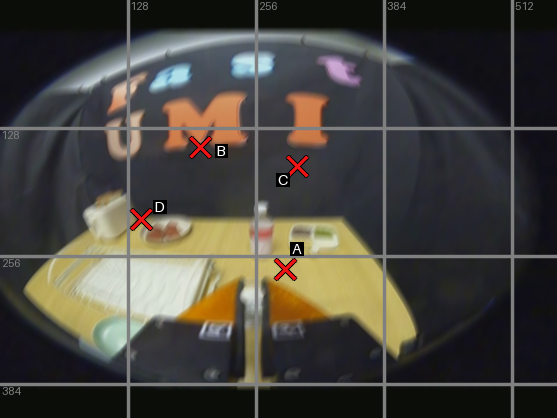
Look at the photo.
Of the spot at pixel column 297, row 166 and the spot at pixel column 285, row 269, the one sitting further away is the spot at pixel column 297, row 166.
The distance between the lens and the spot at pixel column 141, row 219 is 0.578 m.
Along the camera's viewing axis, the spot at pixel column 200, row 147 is 0.582 m out.
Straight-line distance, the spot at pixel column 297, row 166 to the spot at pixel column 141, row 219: 0.714 m.
